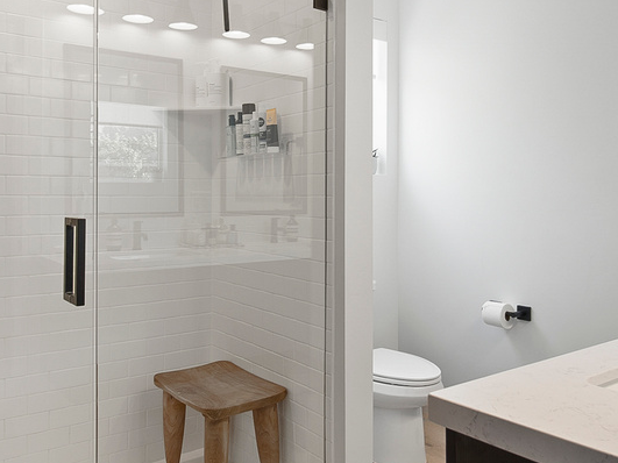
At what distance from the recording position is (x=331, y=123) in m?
2.20

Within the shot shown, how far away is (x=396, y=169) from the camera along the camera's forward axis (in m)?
3.72

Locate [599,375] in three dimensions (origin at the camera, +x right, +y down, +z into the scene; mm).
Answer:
(509, 251, 1033)

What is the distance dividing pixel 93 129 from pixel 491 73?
84.2 inches

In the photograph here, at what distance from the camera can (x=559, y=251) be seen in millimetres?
2859

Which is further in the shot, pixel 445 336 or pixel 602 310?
pixel 445 336

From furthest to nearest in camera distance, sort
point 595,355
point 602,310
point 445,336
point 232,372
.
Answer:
1. point 445,336
2. point 602,310
3. point 232,372
4. point 595,355

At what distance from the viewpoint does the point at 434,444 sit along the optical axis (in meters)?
3.06

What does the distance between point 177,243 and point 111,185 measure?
288 millimetres

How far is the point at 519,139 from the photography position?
9.86 feet

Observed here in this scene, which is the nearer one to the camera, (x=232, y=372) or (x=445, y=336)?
(x=232, y=372)

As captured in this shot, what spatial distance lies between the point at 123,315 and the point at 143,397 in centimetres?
29

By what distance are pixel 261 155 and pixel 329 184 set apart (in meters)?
0.27

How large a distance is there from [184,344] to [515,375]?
4.43ft

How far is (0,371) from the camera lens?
194 cm

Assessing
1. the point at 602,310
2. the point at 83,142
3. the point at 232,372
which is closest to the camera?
the point at 83,142

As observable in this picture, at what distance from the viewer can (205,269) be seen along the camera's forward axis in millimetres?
2107

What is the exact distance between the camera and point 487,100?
3.16m

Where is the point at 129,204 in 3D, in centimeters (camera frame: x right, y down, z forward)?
(-55, -9, 187)

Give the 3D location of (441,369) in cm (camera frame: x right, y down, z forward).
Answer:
(78, 81, 351)

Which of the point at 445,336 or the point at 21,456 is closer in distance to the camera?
the point at 21,456

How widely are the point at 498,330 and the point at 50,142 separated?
2344 millimetres

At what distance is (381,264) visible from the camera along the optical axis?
371 cm
